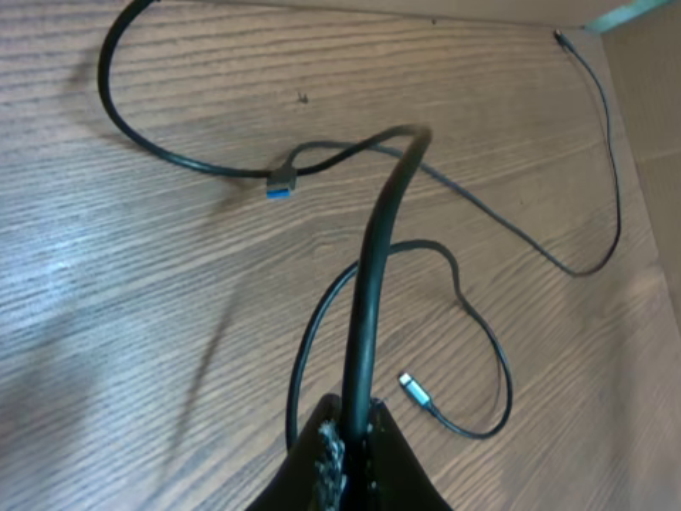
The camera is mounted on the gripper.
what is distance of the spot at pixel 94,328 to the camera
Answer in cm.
Its depth is about 23.6 centimeters.
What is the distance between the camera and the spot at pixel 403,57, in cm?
41.1 centimeters or so.
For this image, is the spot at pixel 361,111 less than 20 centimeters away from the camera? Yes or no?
No.
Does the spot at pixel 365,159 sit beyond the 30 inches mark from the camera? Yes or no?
No.
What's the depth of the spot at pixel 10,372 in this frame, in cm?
21.4 centimeters or so.
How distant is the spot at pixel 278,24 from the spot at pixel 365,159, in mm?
~115 millimeters
